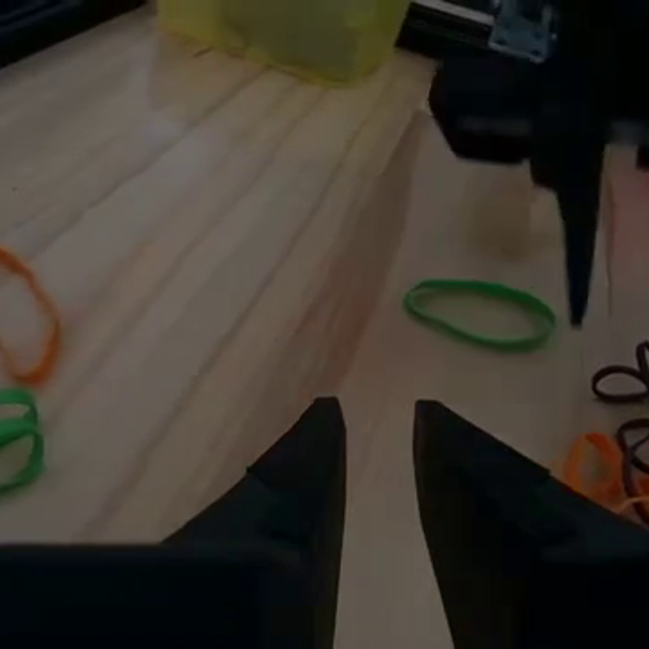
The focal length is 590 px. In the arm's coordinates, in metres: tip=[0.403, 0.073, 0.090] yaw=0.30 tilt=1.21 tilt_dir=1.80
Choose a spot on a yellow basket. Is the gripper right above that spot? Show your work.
Yellow basket: at (325, 38)
Spot straight below the gripper: (310, 626)
Error right in the image ~ -0.009 m (measured in the arm's xy plane; from this camera angle, the point appears right of the landing spot)
Error up in the image ~ 0.372 m
Image right, in the arm's axes = (cos(yaw), sin(yaw)) = (cos(0.30), sin(0.30)) = (0.955, 0.296)
Image up, in the arm's axes = (-sin(yaw), cos(yaw)) = (-0.296, 0.955)
Move = error right * image right + error up * image up = -0.009 * (0.955, 0.296) + 0.372 * (-0.296, 0.955) = (-0.119, 0.353) m
Target = tip + move = (0.403, 0.073) + (-0.119, 0.353) = (0.284, 0.426) m
Length of the move = sqrt((-0.119)**2 + 0.353**2) = 0.373 m
Lined up (within 0.02 m)? 0.373 >= 0.02, so no
